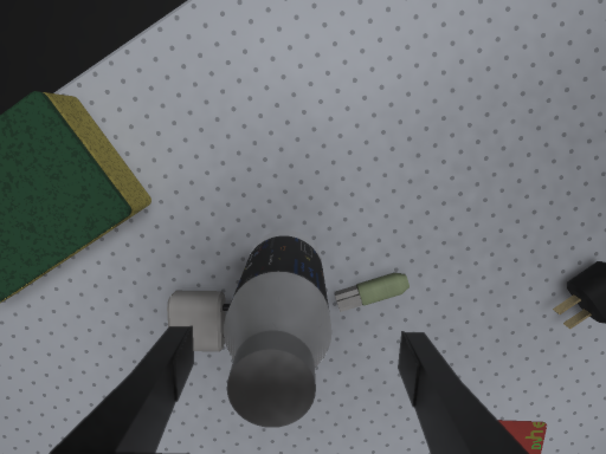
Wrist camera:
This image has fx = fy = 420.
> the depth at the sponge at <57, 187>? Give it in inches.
Somewhere near 8.5in.
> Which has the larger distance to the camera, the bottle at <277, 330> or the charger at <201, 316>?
The charger is deeper.
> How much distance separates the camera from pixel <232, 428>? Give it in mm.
Maybe 294mm.
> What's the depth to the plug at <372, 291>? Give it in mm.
Looks like 257mm.
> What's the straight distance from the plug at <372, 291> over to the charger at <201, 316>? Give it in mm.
I'd say 105mm.
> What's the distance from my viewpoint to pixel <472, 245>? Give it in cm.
About 26.3cm.
